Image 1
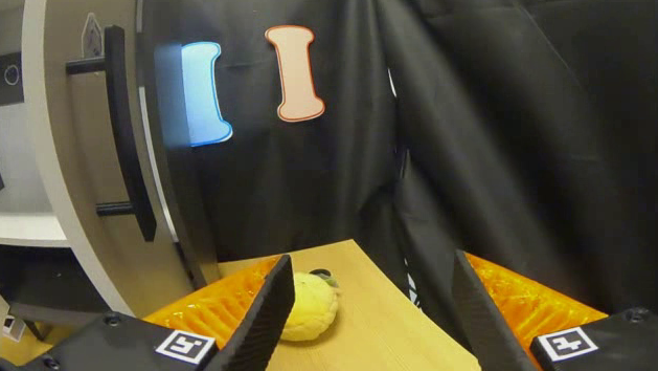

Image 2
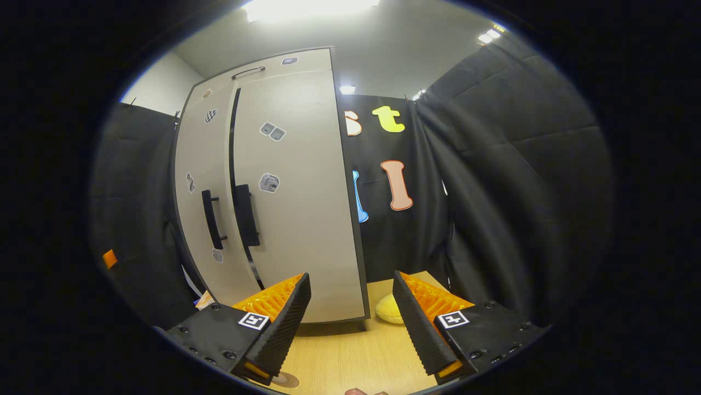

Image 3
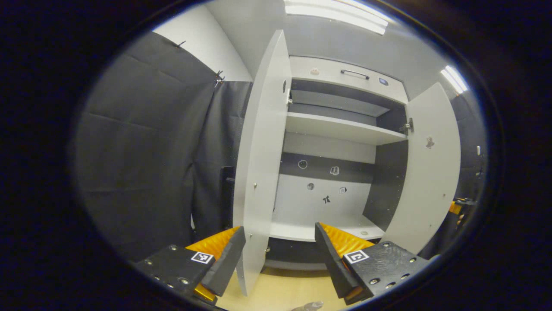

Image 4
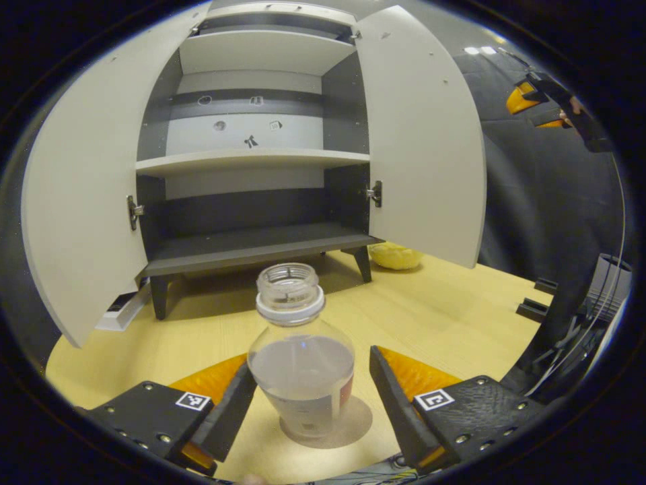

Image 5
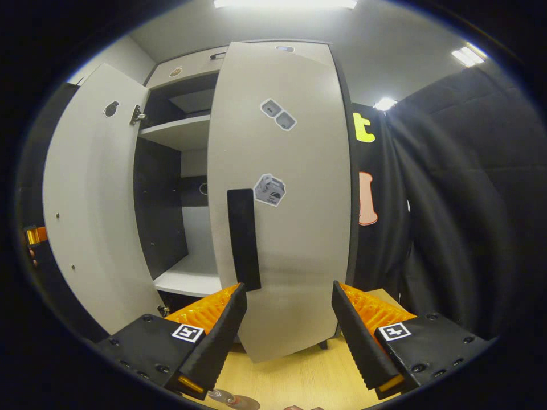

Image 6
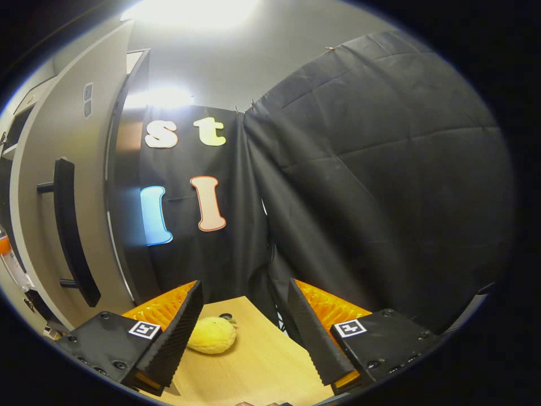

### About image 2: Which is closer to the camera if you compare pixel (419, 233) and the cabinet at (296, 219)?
The cabinet at (296, 219).

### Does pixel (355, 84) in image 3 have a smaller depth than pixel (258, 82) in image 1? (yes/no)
Yes.

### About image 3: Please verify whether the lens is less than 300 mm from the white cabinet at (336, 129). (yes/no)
No.

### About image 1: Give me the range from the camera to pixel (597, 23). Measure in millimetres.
386 mm.

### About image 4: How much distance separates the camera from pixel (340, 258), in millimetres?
696 mm.

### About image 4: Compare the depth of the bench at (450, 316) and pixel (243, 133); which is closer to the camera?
The bench at (450, 316).

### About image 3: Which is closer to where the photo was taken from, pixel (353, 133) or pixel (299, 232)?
Pixel (299, 232).

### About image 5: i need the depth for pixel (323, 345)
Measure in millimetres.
451 mm.

